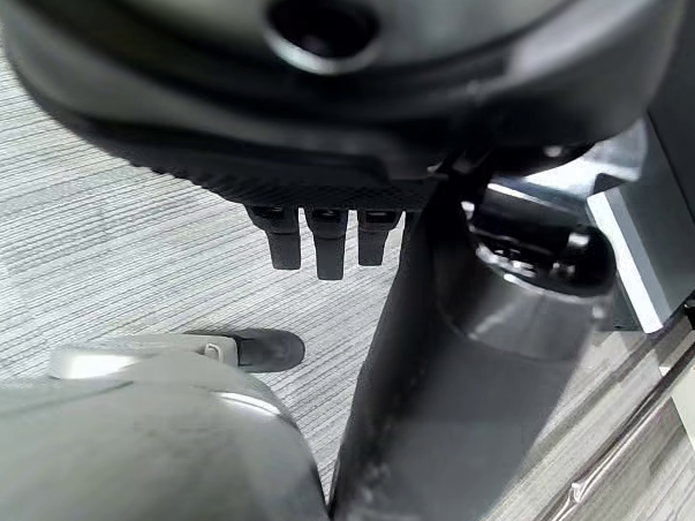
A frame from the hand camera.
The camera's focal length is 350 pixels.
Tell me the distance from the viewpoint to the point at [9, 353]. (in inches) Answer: 18.9
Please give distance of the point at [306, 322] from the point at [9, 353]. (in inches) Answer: 15.3
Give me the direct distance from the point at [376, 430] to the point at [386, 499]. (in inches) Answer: 0.8
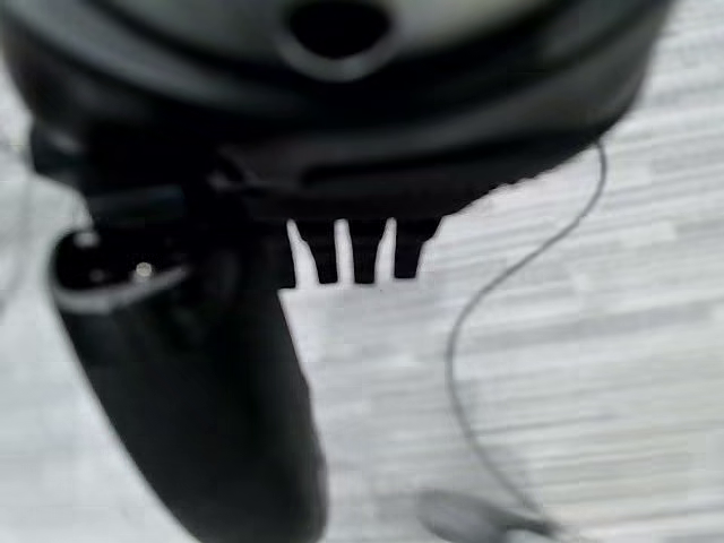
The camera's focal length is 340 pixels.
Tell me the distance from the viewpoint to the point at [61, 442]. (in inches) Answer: 28.2
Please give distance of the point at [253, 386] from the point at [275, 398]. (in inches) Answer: 0.2
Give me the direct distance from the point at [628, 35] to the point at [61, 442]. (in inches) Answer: 40.7
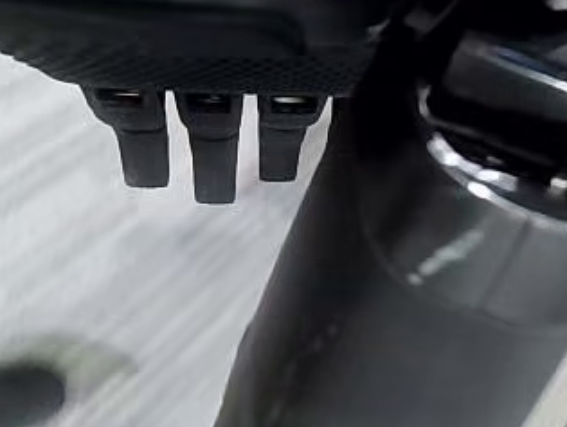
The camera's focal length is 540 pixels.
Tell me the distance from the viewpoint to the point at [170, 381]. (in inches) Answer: 24.0
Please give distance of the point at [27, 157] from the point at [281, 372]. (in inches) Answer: 22.9
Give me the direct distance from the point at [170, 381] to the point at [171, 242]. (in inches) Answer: 6.0
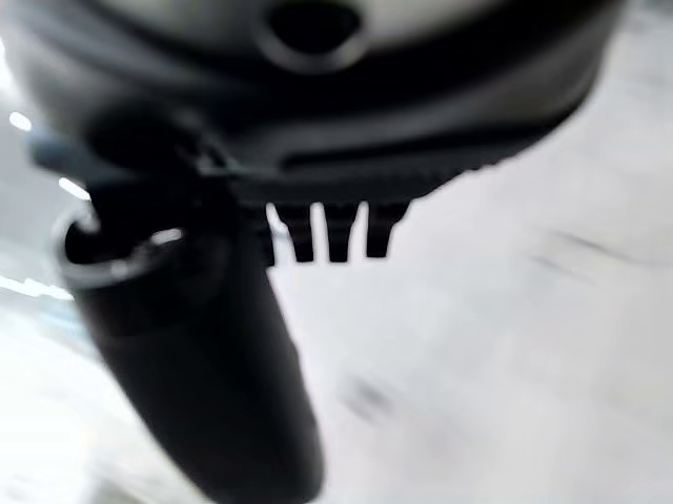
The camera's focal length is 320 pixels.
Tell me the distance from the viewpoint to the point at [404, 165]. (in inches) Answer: 2.4
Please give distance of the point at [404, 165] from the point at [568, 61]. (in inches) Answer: 1.1
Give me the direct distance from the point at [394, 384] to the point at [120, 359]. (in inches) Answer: 30.3
